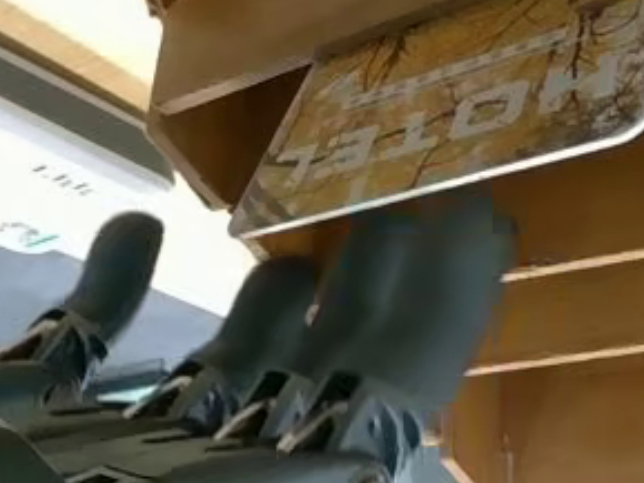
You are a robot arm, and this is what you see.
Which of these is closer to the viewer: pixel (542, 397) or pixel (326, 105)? Pixel (326, 105) is closest.
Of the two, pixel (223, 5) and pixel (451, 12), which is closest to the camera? Pixel (451, 12), it seems.
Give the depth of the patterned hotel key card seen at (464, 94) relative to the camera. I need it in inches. That's 4.4 in.
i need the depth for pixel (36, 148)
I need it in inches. Around 11.4 in.
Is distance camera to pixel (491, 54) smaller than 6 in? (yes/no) Yes
